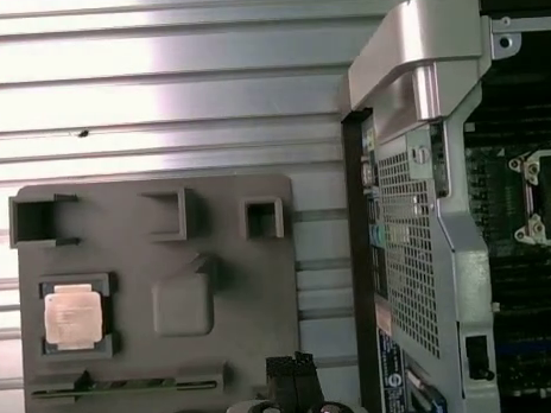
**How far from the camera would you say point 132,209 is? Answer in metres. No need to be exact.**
about 0.37 metres

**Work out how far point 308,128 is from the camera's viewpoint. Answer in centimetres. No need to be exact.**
about 39 centimetres

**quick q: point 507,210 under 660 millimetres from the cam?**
yes

